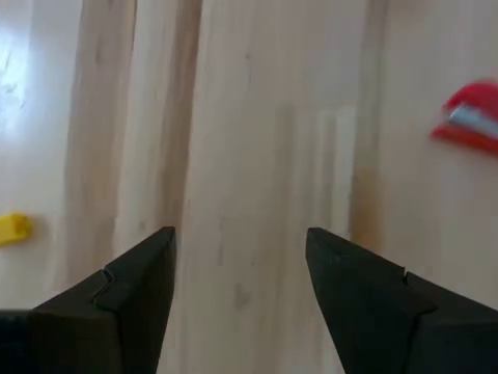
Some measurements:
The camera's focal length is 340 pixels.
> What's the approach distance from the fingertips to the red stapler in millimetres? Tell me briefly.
39 millimetres in the pointing direction.
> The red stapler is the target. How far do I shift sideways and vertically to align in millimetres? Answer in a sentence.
It needs 104 millimetres to the right and 34 millimetres up.
